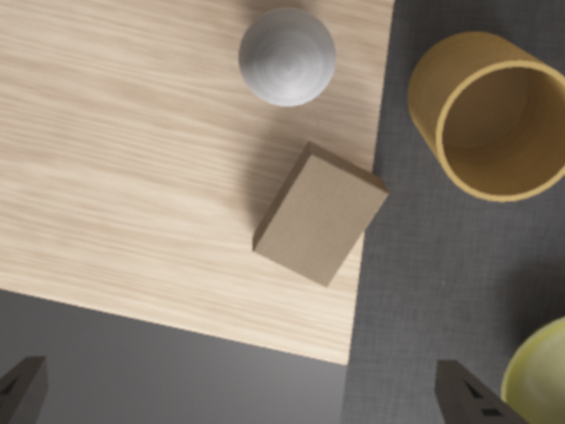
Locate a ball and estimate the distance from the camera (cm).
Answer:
(287, 57), 39.7 cm

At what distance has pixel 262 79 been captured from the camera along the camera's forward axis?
1.334 feet

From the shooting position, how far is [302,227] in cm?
47.3

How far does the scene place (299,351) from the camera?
1.769ft

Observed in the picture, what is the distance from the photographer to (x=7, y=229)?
497 millimetres

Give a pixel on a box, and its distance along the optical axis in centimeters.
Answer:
[319,215], 46.9 centimeters

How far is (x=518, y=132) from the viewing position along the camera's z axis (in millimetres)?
460

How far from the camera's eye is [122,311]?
52.4 centimetres

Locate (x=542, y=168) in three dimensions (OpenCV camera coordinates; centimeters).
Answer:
(14.2, -2.4, 41.4)

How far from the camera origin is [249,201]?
1.614ft

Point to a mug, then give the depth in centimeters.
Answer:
(497, 118), 46.8 centimeters

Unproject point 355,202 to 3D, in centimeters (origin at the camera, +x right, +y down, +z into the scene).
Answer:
(4.5, -0.6, 46.6)

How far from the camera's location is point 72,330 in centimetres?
123.5
